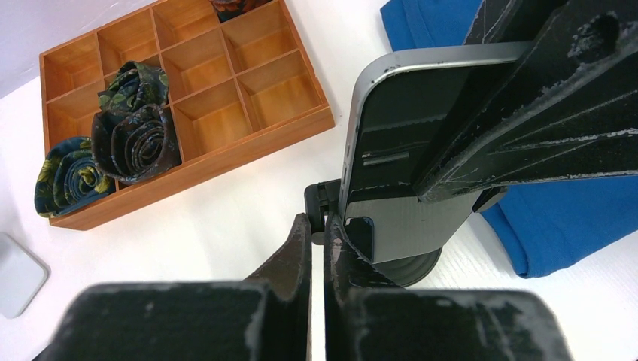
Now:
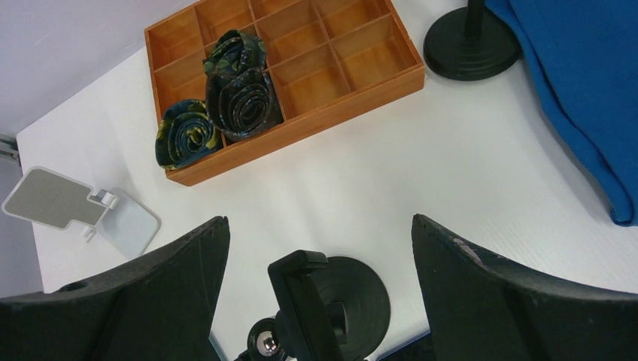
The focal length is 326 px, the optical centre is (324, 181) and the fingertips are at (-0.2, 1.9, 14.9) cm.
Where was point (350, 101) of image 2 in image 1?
[251, 142]
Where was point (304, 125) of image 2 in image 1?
[206, 166]
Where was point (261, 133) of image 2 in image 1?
[155, 177]
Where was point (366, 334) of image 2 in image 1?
out of view
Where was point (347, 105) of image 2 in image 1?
[249, 146]
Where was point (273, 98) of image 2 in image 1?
[169, 139]
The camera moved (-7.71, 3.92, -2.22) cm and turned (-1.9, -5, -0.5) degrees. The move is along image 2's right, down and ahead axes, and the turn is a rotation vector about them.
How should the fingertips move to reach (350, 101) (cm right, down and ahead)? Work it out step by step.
Same point in image 1: (251, 142)
Lens distortion: small
With the camera's turn undone = (251, 142) rotated by (1.9, 5, 0.5) degrees = (281, 131)
Shift in x = 281 - 350 = -69 px
Pixels from centre = 281 - 324 = -43 px
Depth = (focal length * move right - pixels from centre * move ahead) / shift = (326 * (-7.71) - (-43) * (-2.22)) / (-69) = (-2513.46 - 95.46) / (-69) = -2608.92 / (-69) = 37.8 cm
Right of the camera = (x - centre x) * depth / focal length = (350 - 324) * 37.8 / 326 = 3.0 cm
Down from the camera = (y - centre y) * depth / focal length = (101 - 181) * 37.8 / 326 = -9.3 cm
From the fingertips = (right, down, depth) - fingertips = (3.0, -9.3, 37.8) - (-0.2, 1.9, 14.9) = (3.2, -11.2, 22.9) cm
If I closed now, would that point be between the fingertips? no
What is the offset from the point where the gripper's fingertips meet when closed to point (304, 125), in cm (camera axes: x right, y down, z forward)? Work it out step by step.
Same point in image 1: (206, 166)
Lens distortion: small
With the camera's turn undone = (206, 166) rotated by (1.9, 5, 0.5) degrees = (237, 155)
Shift in x = 237 - 304 = -67 px
Pixels from centre = 237 - 324 = -87 px
Depth = (focal length * move right - pixels from centre * move ahead) / shift = (326 * (-7.71) - (-87) * (-2.22)) / (-67) = (-2513.46 - 193.14) / (-67) = -2706.6 / (-67) = 40.4 cm
Right of the camera = (x - centre x) * depth / focal length = (304 - 324) * 40.4 / 326 = -2.5 cm
Down from the camera = (y - centre y) * depth / focal length = (125 - 181) * 40.4 / 326 = -6.9 cm
From the fingertips = (right, down, depth) - fingertips = (-2.5, -6.9, 40.4) - (-0.2, 1.9, 14.9) = (-2.3, -8.8, 25.5) cm
If I closed now, would that point be between the fingertips? no
